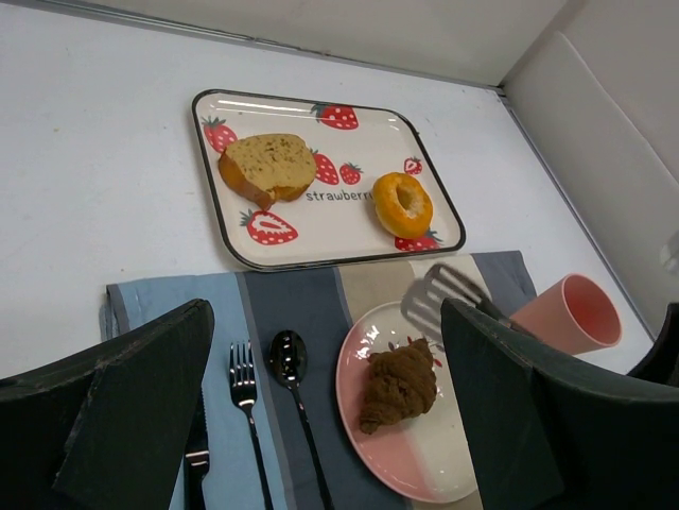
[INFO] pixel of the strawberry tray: (340, 227)
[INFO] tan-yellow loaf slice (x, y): (266, 169)
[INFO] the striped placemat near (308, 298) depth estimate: 17.7 inches.
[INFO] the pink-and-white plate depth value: 16.1 inches.
